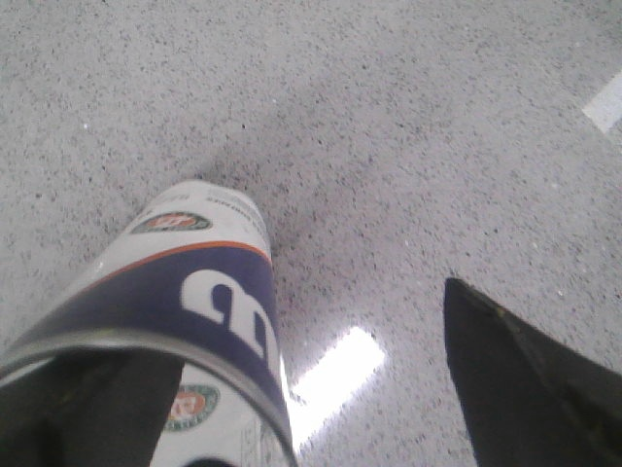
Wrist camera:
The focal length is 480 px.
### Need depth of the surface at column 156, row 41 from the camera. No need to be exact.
Around 33 centimeters.

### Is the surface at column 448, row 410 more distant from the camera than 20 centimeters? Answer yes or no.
Yes.

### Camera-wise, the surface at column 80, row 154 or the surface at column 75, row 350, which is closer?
The surface at column 75, row 350.

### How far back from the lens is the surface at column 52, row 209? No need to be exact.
Around 30 centimeters.

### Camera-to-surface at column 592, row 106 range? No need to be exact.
Around 36 centimeters.

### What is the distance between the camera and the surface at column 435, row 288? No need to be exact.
Around 32 centimeters.

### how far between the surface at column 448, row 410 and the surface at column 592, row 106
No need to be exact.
Around 25 centimeters.

